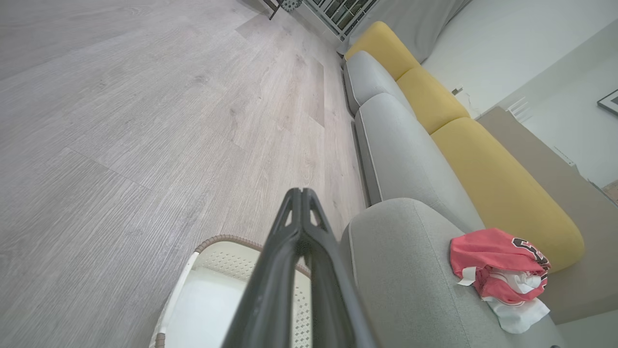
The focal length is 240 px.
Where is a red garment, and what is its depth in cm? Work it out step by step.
Position in the image: (485, 249)
Edge pixels: (450, 254), (546, 276)
Apparent span = sqrt((546 - 450)**2 + (276 - 254)**2) = 98 px
Physical span ~ 19.6 cm
Depth = focal length * physical span / apparent span = 240 * 19.6 / 98 = 48.0 cm
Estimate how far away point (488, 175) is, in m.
1.335
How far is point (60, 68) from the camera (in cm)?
54.2
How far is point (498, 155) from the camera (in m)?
1.367
